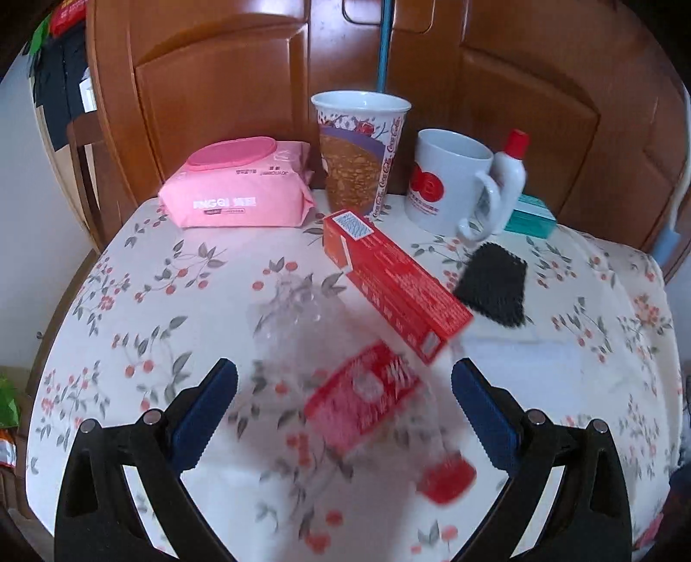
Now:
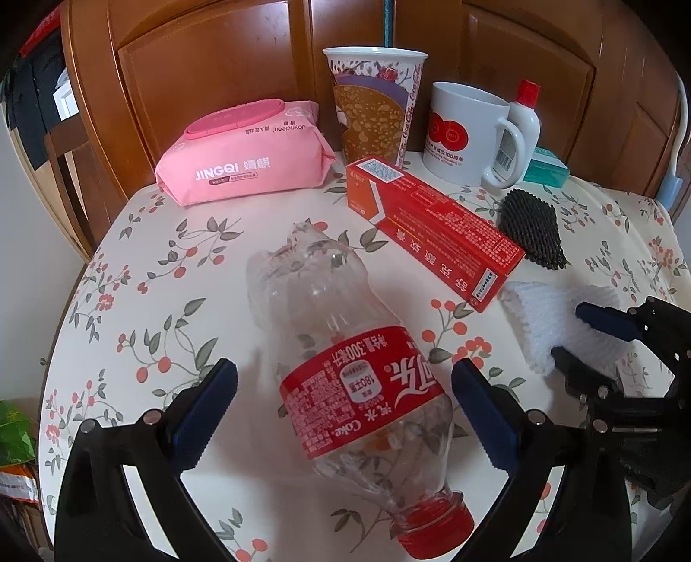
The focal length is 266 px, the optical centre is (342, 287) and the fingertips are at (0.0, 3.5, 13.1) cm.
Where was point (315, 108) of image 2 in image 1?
[305, 148]
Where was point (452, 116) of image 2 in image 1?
[431, 168]
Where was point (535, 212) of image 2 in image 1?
[501, 269]
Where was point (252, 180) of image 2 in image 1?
[240, 215]
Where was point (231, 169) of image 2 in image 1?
[222, 203]
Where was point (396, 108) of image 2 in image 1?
[372, 160]
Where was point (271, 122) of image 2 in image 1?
[259, 165]
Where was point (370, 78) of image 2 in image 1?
[347, 131]
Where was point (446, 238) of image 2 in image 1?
[399, 298]
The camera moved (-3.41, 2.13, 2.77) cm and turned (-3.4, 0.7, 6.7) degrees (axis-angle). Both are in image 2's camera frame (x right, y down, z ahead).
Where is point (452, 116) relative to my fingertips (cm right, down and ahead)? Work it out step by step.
Same point in image 1: (431, 168)
Lens distortion: too large to triangulate
Depth ≈ 19.2 cm
Right of the camera ≈ 10.1 cm
Down from the camera ≈ -15.7 cm
From the fingertips = (right, down, depth) − fingertips = (10.1, -15.7, 19.2) − (0.0, 3.5, 13.1) = (10.1, -19.2, 6.1) cm
Would closing now pinch that exact spot? no
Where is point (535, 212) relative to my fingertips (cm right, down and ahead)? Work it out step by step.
Same point in image 1: (501, 269)
Lens distortion: too large to triangulate
Depth ≈ 19.5 cm
Right of the camera ≈ 18.2 cm
Down from the camera ≈ -7.0 cm
From the fingertips = (right, down, depth) − fingertips = (18.2, -7.0, 19.5) − (0.0, 3.5, 13.1) = (18.2, -10.5, 6.4) cm
Would closing now pinch that exact spot? no
